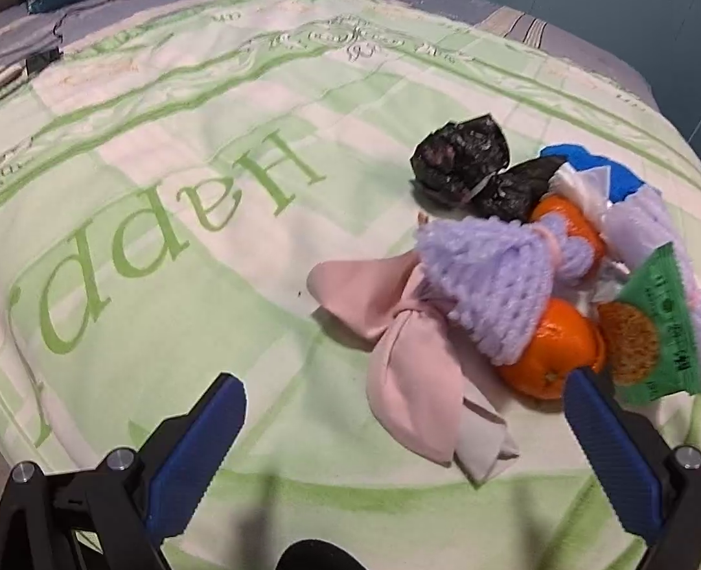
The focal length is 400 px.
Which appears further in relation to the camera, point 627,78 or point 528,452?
point 627,78

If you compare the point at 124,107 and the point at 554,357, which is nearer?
the point at 554,357

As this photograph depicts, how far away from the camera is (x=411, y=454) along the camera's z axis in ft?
0.51

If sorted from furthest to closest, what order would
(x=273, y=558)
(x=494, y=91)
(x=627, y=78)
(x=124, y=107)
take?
(x=627, y=78)
(x=494, y=91)
(x=124, y=107)
(x=273, y=558)

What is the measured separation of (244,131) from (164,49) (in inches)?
11.02

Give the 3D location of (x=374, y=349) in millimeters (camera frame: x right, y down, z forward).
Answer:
(10, 28, 174)

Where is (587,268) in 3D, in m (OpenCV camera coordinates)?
(0.133, -0.008, 0.196)

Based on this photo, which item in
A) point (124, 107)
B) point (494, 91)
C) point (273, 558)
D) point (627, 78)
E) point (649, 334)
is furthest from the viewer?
point (627, 78)

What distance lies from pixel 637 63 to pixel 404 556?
1.77 meters

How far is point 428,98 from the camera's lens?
39.0 cm

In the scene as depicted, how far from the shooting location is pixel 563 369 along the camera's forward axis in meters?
0.16

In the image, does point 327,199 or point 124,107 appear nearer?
point 327,199

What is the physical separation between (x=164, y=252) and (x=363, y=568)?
0.609ft

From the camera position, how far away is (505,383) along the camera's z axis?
17.9 cm

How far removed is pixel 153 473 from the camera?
0.07 metres

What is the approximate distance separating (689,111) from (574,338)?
5.680 ft

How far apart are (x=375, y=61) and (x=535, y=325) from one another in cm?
42.2

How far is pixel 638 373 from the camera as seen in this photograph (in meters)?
0.16

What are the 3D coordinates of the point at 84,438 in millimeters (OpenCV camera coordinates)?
(-125, 71, 144)

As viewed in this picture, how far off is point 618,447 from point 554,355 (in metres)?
0.10

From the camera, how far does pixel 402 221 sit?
0.821 feet

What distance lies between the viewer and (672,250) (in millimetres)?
139

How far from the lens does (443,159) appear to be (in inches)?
9.83
